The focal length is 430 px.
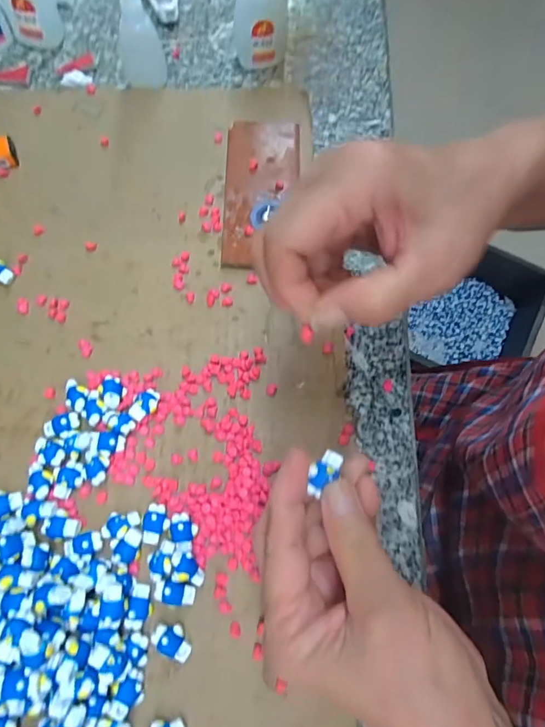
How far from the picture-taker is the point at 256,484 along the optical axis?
25.3cm

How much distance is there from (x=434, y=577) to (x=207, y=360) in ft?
0.677

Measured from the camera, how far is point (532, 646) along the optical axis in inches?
6.88

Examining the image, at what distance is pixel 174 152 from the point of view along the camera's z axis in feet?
1.201

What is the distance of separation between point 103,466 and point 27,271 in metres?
0.160

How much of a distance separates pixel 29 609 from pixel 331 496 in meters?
0.168

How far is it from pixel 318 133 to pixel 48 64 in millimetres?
251

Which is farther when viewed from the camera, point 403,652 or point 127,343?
point 127,343

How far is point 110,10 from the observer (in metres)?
0.432

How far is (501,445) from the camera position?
0.194 m

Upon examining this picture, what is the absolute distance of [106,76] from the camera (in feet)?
1.303

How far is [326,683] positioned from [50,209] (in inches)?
13.98

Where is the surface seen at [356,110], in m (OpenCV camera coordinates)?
(0.072, -0.215, 0.393)

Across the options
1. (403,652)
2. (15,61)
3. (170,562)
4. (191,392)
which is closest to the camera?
(403,652)

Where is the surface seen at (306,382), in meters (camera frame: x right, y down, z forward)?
(0.022, 0.015, 0.286)

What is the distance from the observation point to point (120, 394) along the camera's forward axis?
0.877 feet

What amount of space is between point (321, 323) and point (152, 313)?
150 mm

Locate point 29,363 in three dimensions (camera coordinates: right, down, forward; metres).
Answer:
(-0.163, 0.002, 0.283)

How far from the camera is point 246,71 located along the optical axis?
0.405 m

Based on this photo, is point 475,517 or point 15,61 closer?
point 475,517

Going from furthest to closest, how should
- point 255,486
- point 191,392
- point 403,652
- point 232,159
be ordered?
point 232,159, point 191,392, point 255,486, point 403,652

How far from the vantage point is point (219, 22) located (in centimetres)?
43.2

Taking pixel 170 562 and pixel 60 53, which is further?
pixel 60 53
